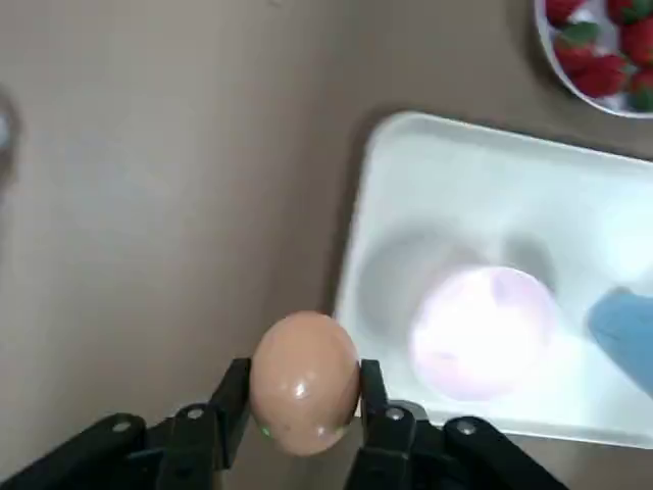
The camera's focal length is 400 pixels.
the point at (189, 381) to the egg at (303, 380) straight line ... 25.6 centimetres
